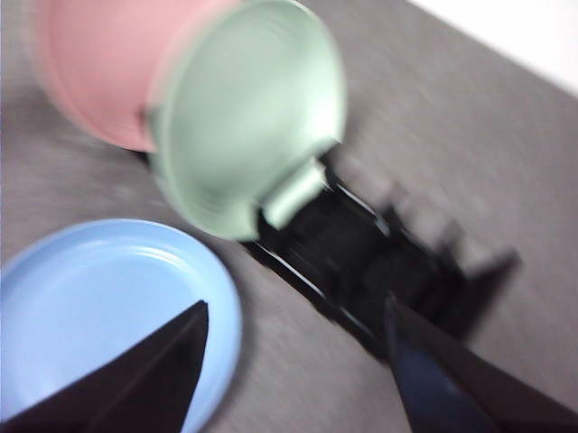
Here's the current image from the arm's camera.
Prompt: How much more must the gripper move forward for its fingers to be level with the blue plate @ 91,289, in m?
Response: ~0.198 m

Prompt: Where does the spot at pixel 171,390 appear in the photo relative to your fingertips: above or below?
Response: Below

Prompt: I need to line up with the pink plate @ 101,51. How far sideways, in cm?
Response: 17.3 cm to the left

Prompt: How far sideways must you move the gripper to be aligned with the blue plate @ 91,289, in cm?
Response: 17.5 cm to the left

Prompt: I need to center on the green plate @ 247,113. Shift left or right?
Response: Left

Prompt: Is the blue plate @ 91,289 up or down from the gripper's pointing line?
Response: Down

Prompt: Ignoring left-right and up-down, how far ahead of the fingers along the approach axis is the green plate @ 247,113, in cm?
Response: ~25.2 cm

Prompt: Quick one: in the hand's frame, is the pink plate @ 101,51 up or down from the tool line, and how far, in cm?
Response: 7.6 cm up

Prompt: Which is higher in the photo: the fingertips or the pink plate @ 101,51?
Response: The pink plate @ 101,51

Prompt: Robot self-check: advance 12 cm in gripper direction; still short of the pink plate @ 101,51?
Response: Yes

